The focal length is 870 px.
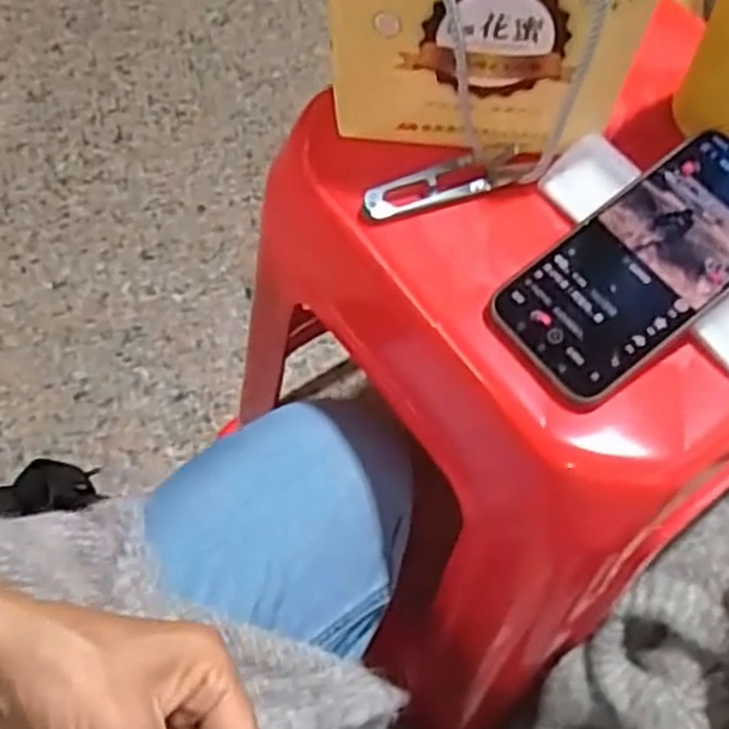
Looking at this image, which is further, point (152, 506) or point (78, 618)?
point (152, 506)

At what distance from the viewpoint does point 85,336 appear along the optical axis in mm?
972

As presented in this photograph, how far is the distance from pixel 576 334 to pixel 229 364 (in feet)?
1.961

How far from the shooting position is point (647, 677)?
0.572 metres

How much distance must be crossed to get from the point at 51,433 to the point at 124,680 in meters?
0.620

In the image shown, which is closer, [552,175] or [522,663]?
[552,175]

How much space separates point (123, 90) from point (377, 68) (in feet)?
2.564

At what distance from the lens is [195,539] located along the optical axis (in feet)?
1.638

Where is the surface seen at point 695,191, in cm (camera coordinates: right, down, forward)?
(17.0, -8.9, 43.5)

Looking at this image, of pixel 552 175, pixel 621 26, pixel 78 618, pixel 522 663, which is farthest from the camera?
pixel 522 663

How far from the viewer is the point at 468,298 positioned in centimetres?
44.8

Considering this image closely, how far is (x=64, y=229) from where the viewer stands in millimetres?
1024

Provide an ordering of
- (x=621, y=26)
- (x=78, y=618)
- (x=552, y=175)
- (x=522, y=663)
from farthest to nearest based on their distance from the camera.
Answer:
1. (x=522, y=663)
2. (x=552, y=175)
3. (x=621, y=26)
4. (x=78, y=618)

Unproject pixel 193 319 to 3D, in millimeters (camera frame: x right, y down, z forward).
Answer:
(-188, -52, 985)

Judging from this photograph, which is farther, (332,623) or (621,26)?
(332,623)

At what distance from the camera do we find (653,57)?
0.550m

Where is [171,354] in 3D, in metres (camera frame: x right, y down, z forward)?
(-0.208, -0.012, 0.963)

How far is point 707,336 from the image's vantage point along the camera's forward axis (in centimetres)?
43.3

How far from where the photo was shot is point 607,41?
0.421 meters

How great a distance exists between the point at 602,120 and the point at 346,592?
1.003 ft

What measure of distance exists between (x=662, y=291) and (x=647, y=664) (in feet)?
0.930

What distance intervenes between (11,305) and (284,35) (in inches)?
20.60

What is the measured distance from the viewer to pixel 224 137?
3.604 ft
